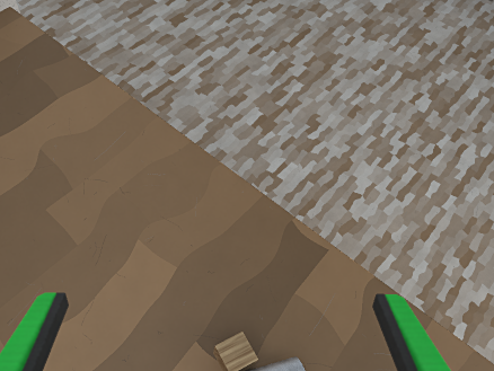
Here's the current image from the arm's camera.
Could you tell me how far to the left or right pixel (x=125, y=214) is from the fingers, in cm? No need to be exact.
left 11 centimetres
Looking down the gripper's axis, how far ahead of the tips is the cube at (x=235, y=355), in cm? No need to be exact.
approximately 17 centimetres
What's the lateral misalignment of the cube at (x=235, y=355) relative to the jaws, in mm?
right 13 millimetres
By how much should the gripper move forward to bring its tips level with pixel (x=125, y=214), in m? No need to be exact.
approximately 0.32 metres
